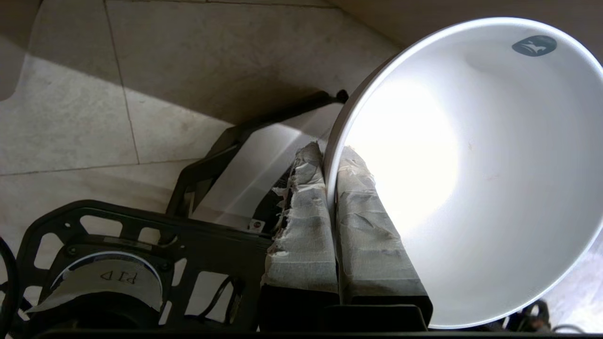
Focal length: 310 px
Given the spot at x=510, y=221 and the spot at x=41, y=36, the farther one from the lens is the spot at x=41, y=36.
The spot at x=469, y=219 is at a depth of 13.7 cm.
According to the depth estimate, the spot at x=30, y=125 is 61.8 cm from the camera.
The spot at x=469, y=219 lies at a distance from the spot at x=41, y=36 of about 75.7 cm.
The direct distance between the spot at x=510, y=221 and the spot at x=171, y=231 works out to 28.0 cm.
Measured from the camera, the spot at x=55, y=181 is 67.1 cm away.
